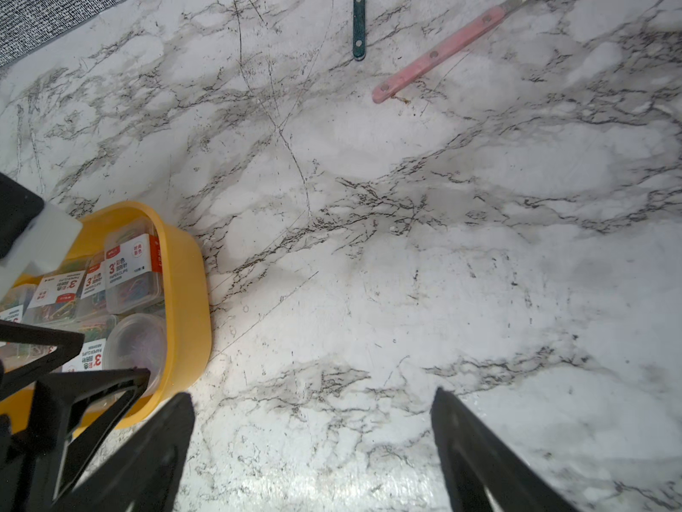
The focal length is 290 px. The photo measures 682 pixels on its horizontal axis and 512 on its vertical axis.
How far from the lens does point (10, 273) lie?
107mm

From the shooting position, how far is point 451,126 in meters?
0.250

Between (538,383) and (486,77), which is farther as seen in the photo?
(486,77)

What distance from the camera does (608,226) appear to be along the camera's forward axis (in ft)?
0.709

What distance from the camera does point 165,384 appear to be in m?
0.189

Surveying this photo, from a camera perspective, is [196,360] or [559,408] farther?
[196,360]

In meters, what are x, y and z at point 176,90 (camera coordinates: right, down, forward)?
(-0.202, -0.188, 0.326)

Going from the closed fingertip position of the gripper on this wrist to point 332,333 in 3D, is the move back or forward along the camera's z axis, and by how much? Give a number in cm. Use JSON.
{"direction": "forward", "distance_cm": 14.4}

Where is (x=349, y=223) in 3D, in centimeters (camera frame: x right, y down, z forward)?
(0.5, -2.7, 25.3)

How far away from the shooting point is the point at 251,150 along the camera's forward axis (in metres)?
0.288

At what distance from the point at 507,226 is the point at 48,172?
55.1 centimetres

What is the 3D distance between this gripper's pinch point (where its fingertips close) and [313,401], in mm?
152

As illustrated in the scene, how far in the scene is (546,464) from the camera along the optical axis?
0.200 m

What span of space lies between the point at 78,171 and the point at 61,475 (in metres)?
0.365

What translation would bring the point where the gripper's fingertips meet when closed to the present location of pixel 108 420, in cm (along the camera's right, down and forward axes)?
(-12.2, 3.8, 5.5)

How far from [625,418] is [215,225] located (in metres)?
0.337

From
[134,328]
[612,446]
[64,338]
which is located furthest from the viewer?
[134,328]

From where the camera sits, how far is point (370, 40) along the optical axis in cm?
28.0

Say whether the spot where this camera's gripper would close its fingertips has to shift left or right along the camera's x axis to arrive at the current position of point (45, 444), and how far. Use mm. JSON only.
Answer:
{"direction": "left", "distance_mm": 126}

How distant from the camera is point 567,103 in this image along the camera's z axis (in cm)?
23.5

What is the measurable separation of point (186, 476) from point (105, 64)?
1.620 ft

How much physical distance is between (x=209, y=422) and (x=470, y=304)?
238mm

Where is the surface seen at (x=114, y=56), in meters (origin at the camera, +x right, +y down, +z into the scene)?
(-0.320, -0.263, 0.366)

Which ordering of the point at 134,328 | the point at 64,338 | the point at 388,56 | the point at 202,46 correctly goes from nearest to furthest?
the point at 64,338
the point at 134,328
the point at 388,56
the point at 202,46

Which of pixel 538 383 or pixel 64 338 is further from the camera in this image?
pixel 538 383

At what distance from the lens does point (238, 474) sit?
23.6 cm

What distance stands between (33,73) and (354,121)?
0.550 metres
